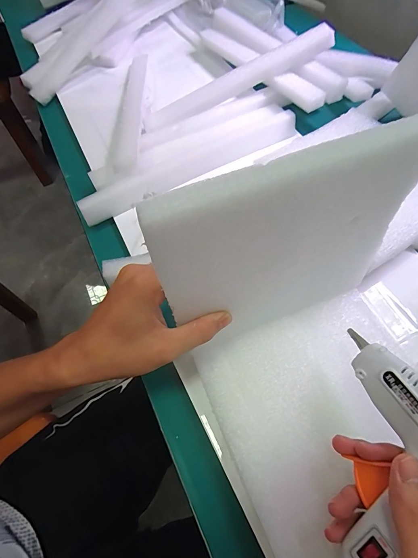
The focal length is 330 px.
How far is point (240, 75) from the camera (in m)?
0.455
